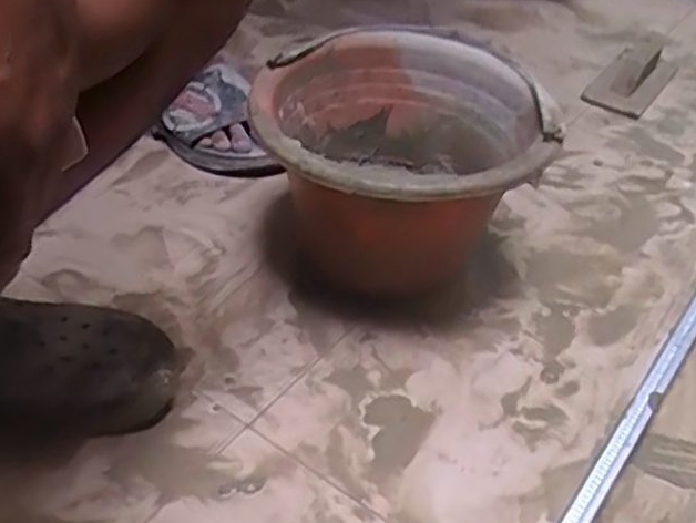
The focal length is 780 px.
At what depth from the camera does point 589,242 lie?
792 millimetres

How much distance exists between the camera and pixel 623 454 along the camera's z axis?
22.17 inches

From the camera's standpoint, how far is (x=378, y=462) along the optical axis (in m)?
0.567

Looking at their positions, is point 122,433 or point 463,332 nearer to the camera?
point 122,433

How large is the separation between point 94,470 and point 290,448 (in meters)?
0.138

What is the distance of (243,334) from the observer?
656 millimetres

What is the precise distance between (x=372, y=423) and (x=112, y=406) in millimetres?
192

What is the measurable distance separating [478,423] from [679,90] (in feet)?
2.358

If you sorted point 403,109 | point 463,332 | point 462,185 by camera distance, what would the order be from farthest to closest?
point 403,109 → point 463,332 → point 462,185

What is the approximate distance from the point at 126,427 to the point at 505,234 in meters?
0.413

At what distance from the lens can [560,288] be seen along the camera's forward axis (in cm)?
74.4

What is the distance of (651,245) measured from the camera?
816 mm

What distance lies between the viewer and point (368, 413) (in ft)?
1.981

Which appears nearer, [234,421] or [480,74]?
[234,421]

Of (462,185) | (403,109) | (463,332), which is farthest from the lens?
(403,109)

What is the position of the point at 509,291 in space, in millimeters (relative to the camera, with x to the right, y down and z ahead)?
(148, 28, 718)

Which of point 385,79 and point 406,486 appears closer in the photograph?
point 406,486

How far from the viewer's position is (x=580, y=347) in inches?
26.71

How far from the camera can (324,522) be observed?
0.530 metres

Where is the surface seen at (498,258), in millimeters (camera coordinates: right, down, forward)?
(142, -3, 742)

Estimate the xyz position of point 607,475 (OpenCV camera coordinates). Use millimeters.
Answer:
(182, 150, 548)

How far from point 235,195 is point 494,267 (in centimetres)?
27.1

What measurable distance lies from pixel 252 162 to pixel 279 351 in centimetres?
24.8
